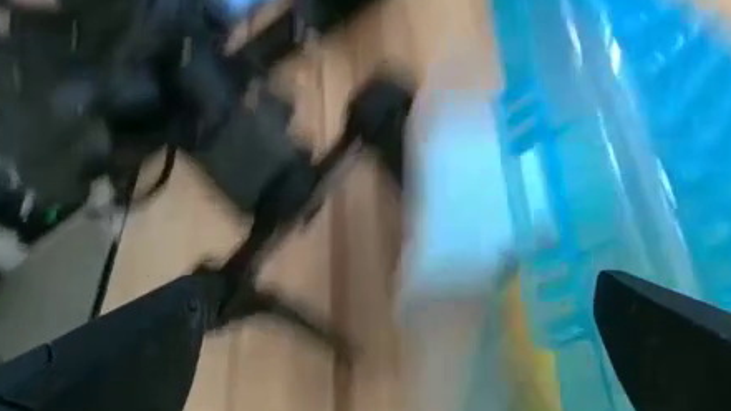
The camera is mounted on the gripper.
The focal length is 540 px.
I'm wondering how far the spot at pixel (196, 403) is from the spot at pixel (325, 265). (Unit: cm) 13.5 cm
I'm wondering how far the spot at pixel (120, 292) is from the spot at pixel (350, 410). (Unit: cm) 32.1 cm
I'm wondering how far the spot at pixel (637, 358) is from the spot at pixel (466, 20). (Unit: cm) 33.3 cm
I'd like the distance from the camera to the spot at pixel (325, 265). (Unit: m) 0.360 m
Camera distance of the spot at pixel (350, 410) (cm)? 29.6 cm
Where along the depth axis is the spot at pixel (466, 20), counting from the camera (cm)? 38.6 cm
